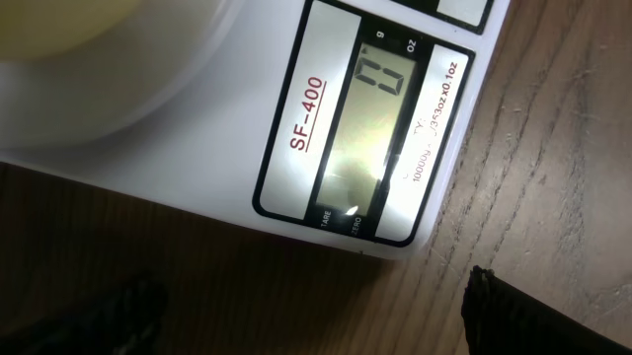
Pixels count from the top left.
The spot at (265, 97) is 0.9 inches above the table.
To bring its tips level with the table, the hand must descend 1.2 inches.
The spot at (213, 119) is 0.9 inches above the table.
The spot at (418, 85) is 0.7 inches above the table.
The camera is 4.8 inches above the table.
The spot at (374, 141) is 0.7 inches above the table.
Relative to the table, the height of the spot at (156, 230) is 0.0 inches.
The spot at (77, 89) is 1.4 inches above the table.
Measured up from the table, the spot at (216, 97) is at 0.9 inches.
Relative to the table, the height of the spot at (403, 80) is 0.7 inches.
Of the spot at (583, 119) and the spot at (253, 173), the spot at (583, 119) is lower.
